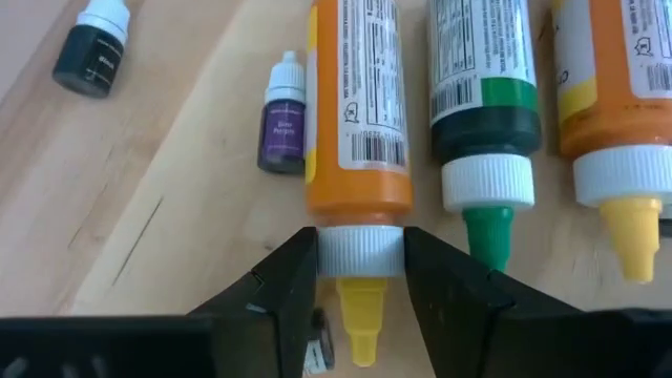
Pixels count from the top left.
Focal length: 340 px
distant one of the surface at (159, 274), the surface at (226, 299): The surface at (159, 274)
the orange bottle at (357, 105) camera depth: 106mm
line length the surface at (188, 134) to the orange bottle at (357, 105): 77mm
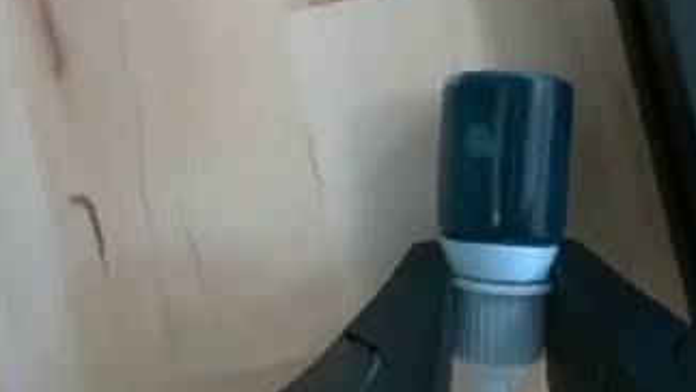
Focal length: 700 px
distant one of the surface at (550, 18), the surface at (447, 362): The surface at (550, 18)
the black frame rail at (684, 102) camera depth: 95mm
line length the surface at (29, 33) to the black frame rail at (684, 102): 104mm
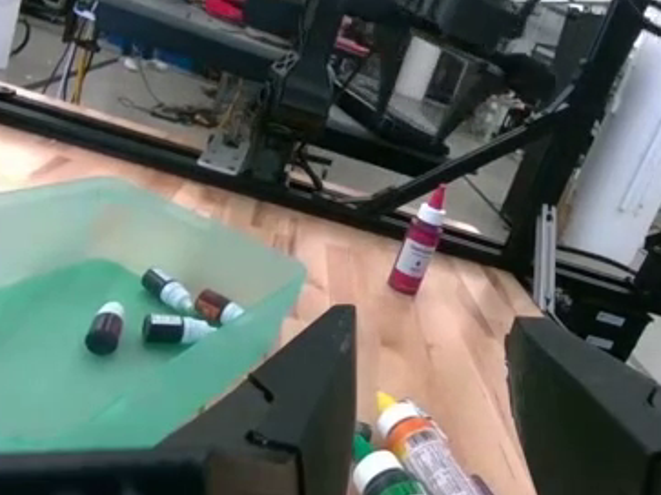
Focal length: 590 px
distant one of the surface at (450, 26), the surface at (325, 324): The surface at (450, 26)
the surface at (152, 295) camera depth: 423mm
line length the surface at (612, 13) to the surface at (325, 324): 703mm
